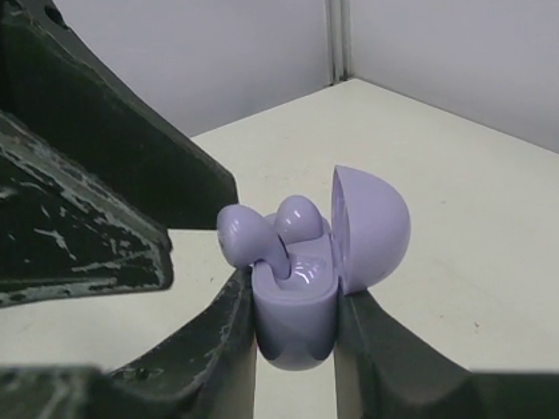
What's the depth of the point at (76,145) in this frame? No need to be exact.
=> Approx. 16cm
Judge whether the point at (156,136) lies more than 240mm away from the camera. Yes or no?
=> No
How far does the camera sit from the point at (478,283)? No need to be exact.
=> Approx. 44cm
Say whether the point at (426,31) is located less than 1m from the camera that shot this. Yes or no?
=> Yes
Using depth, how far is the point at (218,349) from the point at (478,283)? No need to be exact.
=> Approx. 40cm
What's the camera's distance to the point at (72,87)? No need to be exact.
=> Approx. 15cm
